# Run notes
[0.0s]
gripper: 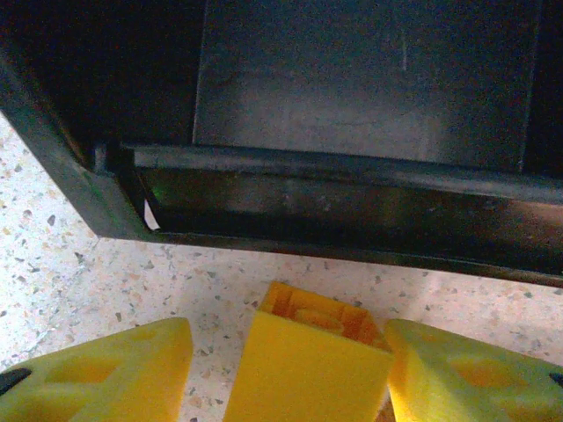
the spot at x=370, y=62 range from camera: 10 centimetres
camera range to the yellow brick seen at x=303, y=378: 7 centimetres
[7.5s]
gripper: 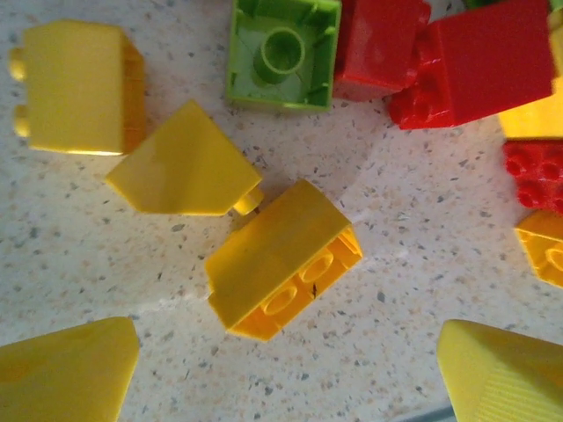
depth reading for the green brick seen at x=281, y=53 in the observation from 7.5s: 11 centimetres
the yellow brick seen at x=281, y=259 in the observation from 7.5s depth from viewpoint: 10 centimetres
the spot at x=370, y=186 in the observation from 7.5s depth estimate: 14 centimetres
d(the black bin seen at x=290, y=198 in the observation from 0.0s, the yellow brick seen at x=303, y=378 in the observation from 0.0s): 4 centimetres
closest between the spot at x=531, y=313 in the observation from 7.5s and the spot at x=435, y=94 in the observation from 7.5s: the spot at x=435, y=94 in the observation from 7.5s
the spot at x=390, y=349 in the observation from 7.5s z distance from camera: 15 centimetres
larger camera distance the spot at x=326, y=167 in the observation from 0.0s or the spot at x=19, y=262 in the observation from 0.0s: the spot at x=19, y=262 in the observation from 0.0s
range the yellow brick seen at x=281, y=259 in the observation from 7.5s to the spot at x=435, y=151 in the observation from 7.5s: 8 centimetres
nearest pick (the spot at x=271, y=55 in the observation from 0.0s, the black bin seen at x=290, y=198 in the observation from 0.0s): the black bin seen at x=290, y=198 in the observation from 0.0s
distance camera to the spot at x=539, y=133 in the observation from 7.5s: 13 centimetres
